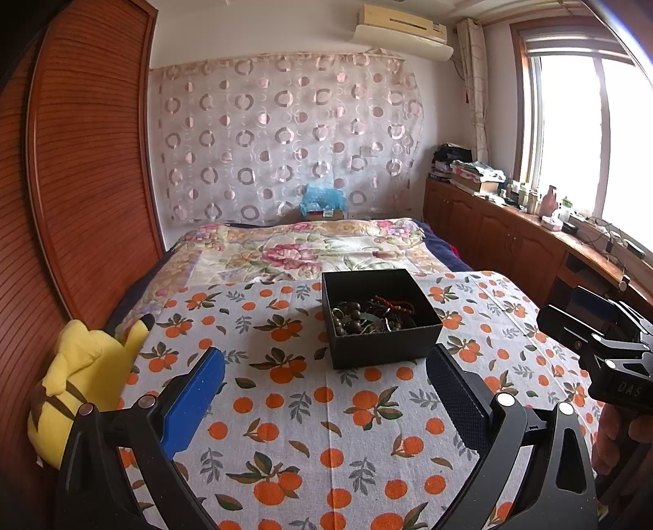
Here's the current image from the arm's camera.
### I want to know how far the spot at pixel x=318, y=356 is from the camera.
0.296 m

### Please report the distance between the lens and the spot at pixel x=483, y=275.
0.460 m

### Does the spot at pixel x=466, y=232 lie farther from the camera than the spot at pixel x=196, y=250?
yes

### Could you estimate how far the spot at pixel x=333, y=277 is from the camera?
0.353 m

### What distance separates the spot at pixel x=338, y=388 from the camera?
0.257 m

